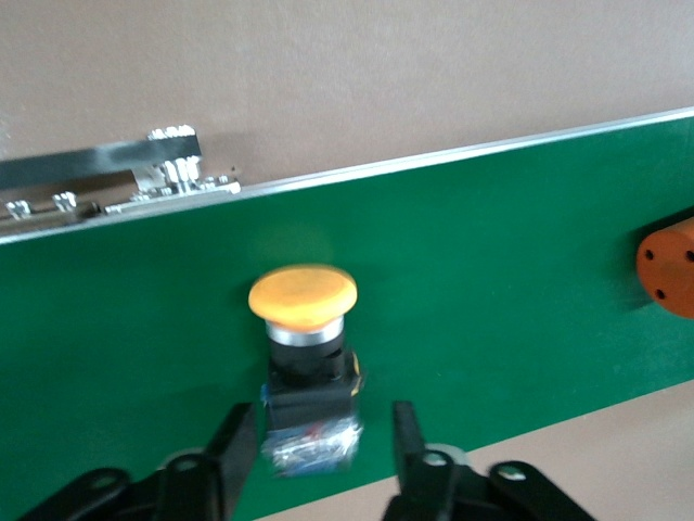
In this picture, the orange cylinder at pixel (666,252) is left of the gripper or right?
right

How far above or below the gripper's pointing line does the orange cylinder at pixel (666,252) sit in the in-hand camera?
up 6.6 cm

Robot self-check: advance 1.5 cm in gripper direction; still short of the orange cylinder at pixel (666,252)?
yep

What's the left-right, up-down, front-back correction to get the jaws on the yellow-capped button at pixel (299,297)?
left 0.8 cm; up 5.1 cm; back 0.6 cm

